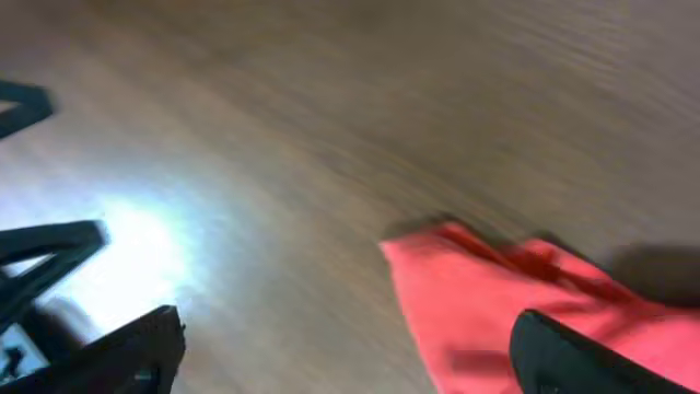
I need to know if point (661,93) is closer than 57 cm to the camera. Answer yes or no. Yes.
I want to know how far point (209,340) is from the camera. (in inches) Roughly 13.1 in.
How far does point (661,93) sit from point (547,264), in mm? Roughly 152 mm.
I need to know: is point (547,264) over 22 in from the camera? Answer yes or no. No.
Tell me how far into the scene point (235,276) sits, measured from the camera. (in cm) Roughly 33.5 cm.
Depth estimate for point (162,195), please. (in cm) Roughly 37.0 cm.
